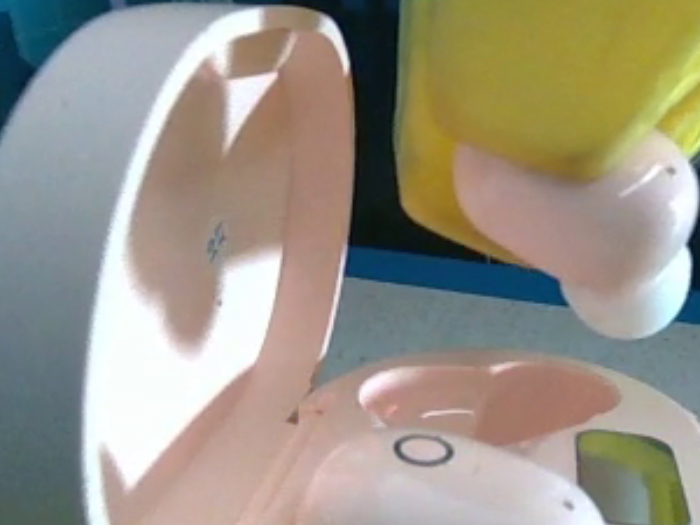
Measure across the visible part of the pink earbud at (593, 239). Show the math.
Actual size ≈ 1.7 cm
Edge pixels: (499, 245), (692, 233)
Size in the image = √((692 - 499)² + (245 - 233)²) = 193 px
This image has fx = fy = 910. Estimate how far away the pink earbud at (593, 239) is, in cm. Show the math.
Distance = focal length × actual size / size in the image = 910 × 1.7 / 193 = 8.0 cm
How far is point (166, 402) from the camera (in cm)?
6.8
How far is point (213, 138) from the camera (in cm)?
7.0
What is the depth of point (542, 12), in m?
0.07
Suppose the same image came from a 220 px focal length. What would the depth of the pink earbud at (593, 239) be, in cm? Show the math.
Distance = focal length × actual size / size in the image = 220 × 1.7 / 193 = 1.9 cm
